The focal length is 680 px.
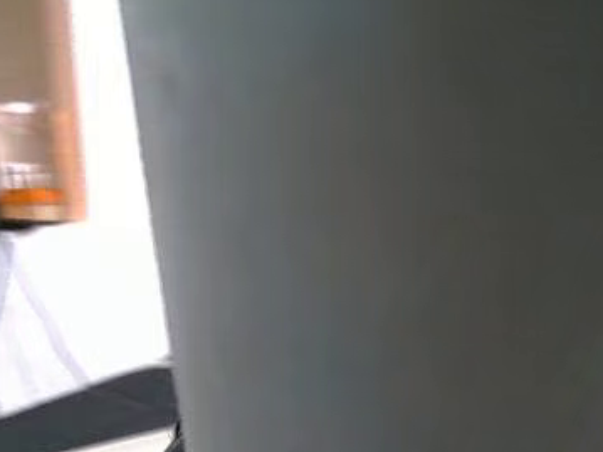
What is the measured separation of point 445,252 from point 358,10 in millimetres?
15

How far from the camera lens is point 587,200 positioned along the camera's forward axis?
4.0cm

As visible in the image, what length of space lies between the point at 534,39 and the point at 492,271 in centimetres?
1.4

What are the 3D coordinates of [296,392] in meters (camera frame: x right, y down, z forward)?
(0.000, 0.012, 0.049)

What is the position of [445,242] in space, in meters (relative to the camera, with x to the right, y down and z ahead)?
(0.009, 0.001, 0.042)

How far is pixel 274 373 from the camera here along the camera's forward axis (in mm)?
50

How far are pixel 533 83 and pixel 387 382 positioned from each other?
21 millimetres

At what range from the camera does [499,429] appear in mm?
45

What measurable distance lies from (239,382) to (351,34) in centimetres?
2.7

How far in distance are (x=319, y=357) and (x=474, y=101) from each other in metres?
0.020

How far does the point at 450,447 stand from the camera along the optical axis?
0.151ft

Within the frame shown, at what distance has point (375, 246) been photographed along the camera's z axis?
0.044 metres

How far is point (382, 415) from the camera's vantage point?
0.047 meters

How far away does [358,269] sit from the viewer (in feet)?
0.146

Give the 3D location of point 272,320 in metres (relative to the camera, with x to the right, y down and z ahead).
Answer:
(-0.002, 0.007, 0.048)

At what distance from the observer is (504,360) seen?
0.044 metres

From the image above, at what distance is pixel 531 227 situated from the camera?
4.1 centimetres
